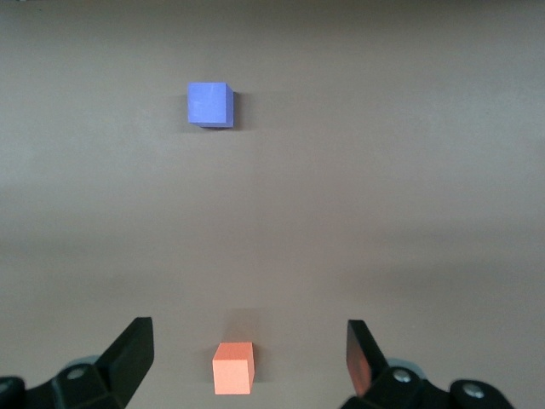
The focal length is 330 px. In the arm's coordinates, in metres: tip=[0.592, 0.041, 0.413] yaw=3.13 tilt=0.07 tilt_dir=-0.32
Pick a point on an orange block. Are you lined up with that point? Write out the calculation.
Orange block: pixel (233, 368)
Where the gripper would land: (283, 217)
Gap right in the picture ≈ -0.085 m
Gap up in the picture ≈ -0.249 m
Picture right, in the arm's axes = (cos(yaw), sin(yaw)) = (cos(3.13), sin(3.13)) = (-1.000, 0.012)
Picture up, in the arm's axes = (-sin(yaw), cos(yaw)) = (-0.012, -1.000)
Move = gap right · picture right + gap up · picture up = -0.085 · (-1.000, 0.012) + (-0.249) · (-0.012, -1.000) = (0.088, 0.248) m
Goal = tip + move = (0.592, 0.041) + (0.088, 0.248) = (0.680, 0.289) m
Distance to move = √(0.088² + 0.248²) = 0.263 m
Lined up (within 0.02 m)? 0.263 ≥ 0.02, so no
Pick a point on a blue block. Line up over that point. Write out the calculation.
Blue block: pixel (210, 100)
Where the gripper would land: (283, 217)
Gap right in the picture ≈ -0.104 m
Gap up in the picture ≈ 0.189 m
Picture right, in the arm's axes = (cos(yaw), sin(yaw)) = (cos(3.13), sin(3.13)) = (-1.000, 0.012)
Picture up, in the arm's axes = (-sin(yaw), cos(yaw)) = (-0.012, -1.000)
Move = gap right · picture right + gap up · picture up = -0.104 · (-1.000, 0.012) + 0.189 · (-0.012, -1.000) = (0.102, -0.190) m
Goal = tip + move = (0.592, 0.041) + (0.102, -0.190) = (0.694, -0.149) m
Distance to move = √(0.102² + (-0.190)²) = 0.216 m
Lined up already (within 0.02 m)? 0.216 ≥ 0.02, so no
